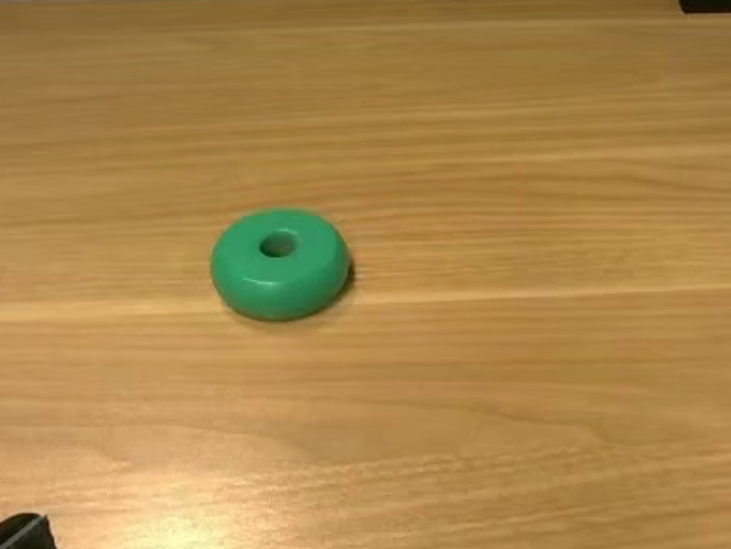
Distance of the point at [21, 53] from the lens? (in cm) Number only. 50.4
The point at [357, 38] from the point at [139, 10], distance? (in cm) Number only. 17.2
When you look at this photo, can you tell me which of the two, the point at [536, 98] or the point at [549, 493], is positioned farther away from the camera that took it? point at [536, 98]
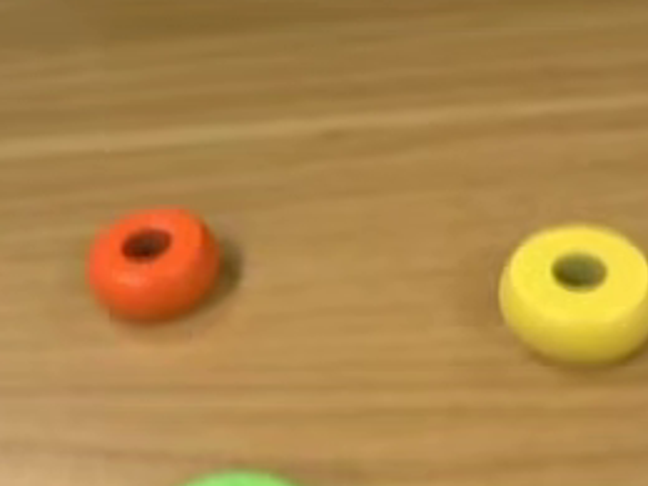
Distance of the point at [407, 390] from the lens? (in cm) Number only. 29.5
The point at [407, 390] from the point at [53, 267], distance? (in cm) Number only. 14.4
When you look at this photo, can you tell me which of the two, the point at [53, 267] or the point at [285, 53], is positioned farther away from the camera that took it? point at [285, 53]
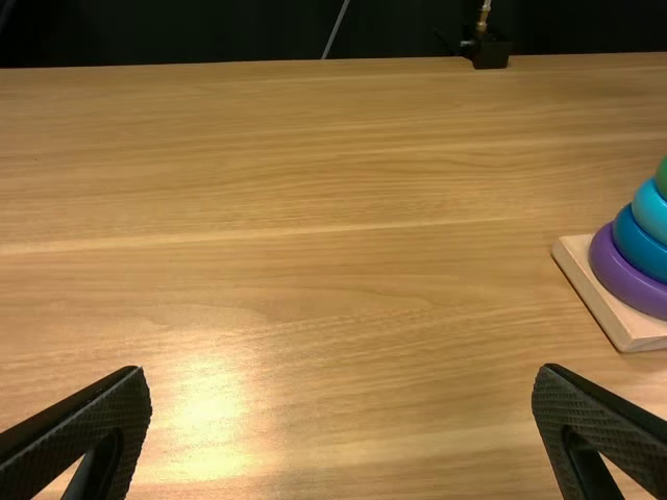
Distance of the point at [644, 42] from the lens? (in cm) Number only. 61.5
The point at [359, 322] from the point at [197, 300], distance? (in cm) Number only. 10.5
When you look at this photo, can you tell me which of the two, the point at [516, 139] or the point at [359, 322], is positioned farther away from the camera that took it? point at [516, 139]
